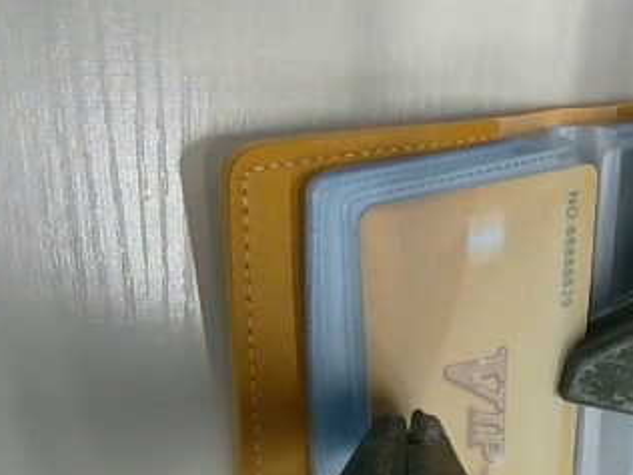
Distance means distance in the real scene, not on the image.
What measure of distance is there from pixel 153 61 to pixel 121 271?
0.106 feet

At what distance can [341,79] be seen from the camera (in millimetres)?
143

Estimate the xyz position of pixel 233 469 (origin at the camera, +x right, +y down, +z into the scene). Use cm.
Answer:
(-1.5, 4.3, 14.3)

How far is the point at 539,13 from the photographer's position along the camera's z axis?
16.6cm

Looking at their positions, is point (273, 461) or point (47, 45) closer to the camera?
point (47, 45)

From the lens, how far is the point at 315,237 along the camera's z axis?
5.24 inches

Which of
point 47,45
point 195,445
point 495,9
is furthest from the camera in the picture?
point 495,9

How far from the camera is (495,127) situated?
0.513 ft

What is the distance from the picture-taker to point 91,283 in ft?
0.41

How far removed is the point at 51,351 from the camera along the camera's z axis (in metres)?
0.12

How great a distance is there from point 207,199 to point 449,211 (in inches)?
1.76

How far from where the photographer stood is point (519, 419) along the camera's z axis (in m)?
0.17

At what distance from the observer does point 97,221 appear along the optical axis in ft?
0.41

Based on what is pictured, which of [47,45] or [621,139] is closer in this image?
[47,45]

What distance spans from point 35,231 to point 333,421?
2.40 inches

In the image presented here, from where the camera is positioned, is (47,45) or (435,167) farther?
(435,167)

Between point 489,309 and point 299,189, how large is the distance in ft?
0.16

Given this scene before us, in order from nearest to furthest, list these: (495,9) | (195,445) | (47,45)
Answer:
1. (47,45)
2. (195,445)
3. (495,9)

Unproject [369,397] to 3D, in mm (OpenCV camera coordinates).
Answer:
(10, 30, 147)

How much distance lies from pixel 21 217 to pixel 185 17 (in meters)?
0.04

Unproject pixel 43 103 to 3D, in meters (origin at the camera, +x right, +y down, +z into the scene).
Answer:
(-0.038, -0.018, 0.117)

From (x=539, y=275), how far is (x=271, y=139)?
0.07 metres

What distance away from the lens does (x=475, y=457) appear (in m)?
0.16
